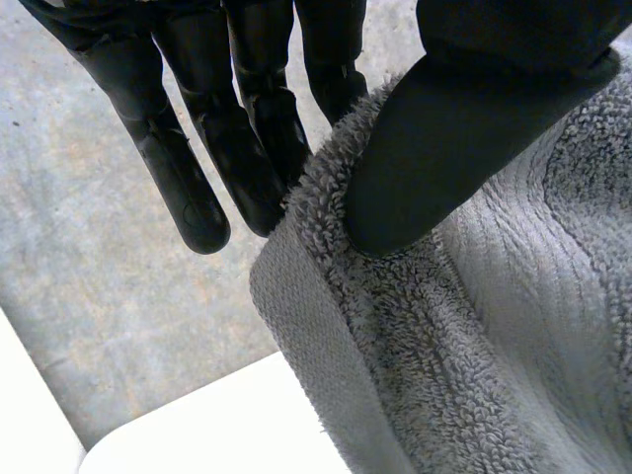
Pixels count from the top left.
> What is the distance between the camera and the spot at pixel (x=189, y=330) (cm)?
approximately 62.8 cm
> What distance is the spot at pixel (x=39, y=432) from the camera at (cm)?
approximately 50.7 cm
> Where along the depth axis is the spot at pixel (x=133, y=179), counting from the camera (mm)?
approximately 576 mm
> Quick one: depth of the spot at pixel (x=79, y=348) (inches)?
approximately 23.1 in
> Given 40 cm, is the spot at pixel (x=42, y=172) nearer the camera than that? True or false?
false
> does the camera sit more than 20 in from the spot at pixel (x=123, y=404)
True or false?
true
